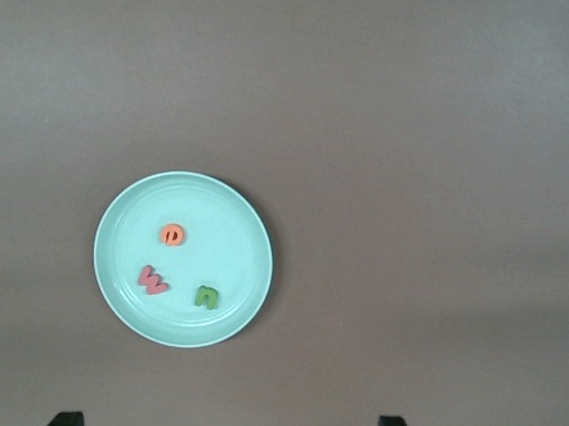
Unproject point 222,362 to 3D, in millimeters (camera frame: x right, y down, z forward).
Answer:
(-74, 177, 577)

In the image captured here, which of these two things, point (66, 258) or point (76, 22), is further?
point (66, 258)

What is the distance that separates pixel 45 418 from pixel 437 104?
23.44 inches

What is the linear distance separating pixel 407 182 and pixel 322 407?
28.0 cm

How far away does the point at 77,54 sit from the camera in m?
0.535

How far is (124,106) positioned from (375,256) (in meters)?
0.318

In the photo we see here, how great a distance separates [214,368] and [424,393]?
0.247 meters

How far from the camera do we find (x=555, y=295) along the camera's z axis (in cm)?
54.5

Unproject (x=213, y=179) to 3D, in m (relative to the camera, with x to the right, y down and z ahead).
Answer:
(-0.075, -0.034, 0.523)

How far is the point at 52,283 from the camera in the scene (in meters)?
0.575

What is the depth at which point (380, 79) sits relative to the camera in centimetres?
52.3

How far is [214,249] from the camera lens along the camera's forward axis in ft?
1.815

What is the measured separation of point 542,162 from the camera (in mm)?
527

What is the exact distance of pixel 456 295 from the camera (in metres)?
0.551

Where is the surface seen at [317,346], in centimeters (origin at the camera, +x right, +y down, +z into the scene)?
(3.8, 15.5, 56.8)

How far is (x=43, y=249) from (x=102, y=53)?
23.2 cm

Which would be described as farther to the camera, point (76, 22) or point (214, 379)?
point (214, 379)

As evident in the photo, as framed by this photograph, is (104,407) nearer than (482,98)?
No

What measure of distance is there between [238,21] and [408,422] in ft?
1.600

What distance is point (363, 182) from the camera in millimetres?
539

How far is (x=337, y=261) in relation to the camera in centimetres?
55.2
